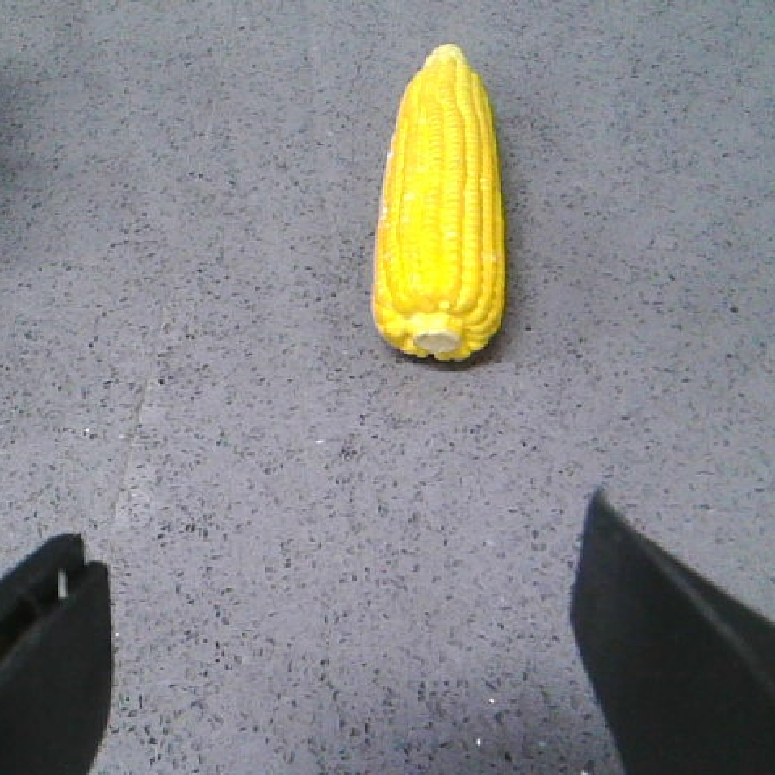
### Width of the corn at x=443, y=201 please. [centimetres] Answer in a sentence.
A grasp on the corn at x=443, y=201 requires a jaw opening of about 5.0 cm.

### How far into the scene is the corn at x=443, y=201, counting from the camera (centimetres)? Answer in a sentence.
The image puts the corn at x=443, y=201 at a depth of 31.1 cm.

